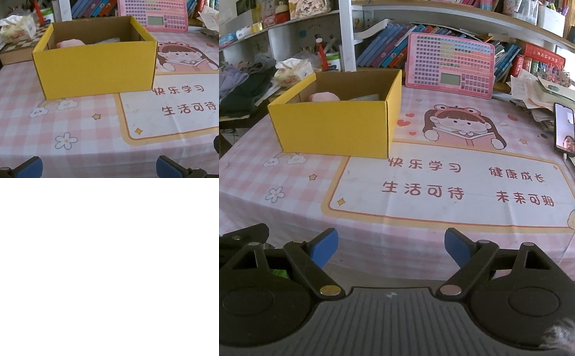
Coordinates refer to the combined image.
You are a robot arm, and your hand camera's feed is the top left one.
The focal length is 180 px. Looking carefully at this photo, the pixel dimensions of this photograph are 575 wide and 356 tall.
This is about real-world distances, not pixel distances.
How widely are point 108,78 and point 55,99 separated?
0.414 ft

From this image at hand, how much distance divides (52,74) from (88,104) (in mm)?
96

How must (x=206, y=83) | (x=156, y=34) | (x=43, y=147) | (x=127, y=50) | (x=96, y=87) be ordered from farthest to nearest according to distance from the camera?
1. (x=156, y=34)
2. (x=206, y=83)
3. (x=96, y=87)
4. (x=127, y=50)
5. (x=43, y=147)

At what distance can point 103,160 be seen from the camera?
10.89 inches

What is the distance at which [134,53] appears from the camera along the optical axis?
13.37 inches

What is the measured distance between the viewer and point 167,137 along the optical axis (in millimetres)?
293

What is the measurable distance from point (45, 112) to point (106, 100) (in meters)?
0.129

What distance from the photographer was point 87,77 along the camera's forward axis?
359mm

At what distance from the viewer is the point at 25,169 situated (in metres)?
0.099

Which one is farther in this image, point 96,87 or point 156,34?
point 156,34

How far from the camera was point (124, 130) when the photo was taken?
0.310m

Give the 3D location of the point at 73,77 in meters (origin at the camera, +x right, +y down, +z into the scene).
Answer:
(-0.071, -0.023, 0.355)

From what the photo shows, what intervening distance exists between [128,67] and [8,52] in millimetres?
415

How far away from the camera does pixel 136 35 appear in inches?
18.52

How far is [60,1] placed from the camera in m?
0.654

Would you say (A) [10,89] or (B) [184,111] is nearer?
(B) [184,111]

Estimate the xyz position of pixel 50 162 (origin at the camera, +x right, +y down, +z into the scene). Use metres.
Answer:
(-0.101, 0.123, 0.274)
